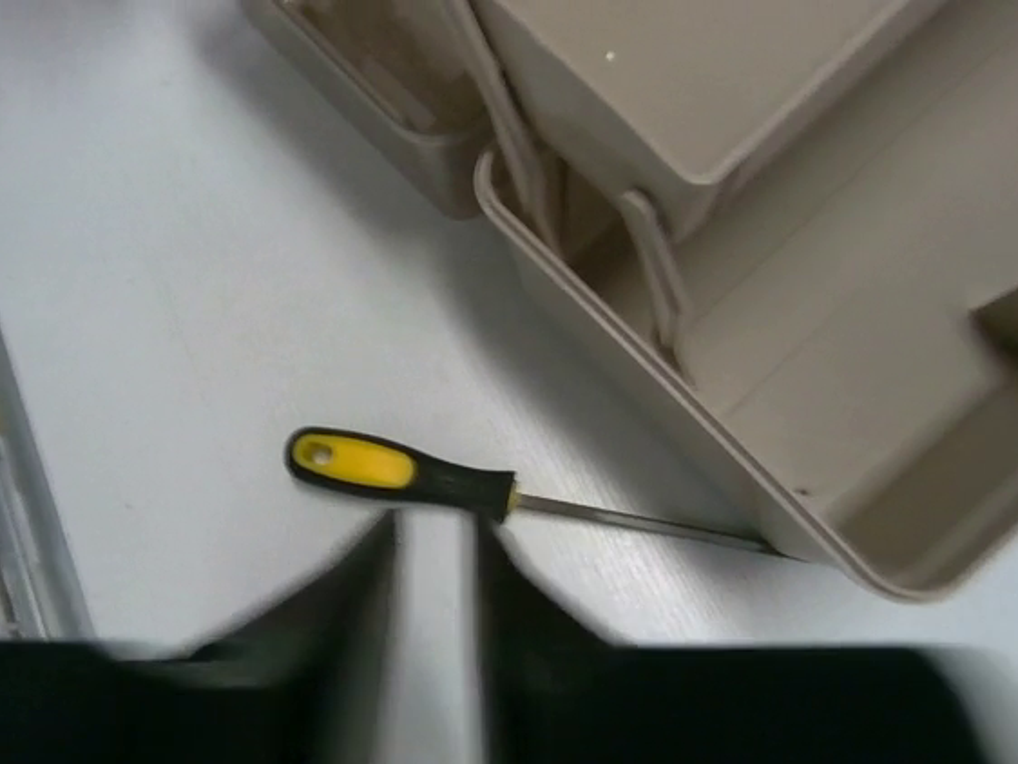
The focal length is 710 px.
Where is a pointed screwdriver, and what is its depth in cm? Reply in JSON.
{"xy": [348, 462], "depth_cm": 32.2}
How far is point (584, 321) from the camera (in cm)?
26.7
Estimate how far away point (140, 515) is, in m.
0.357
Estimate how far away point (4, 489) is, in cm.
36.9
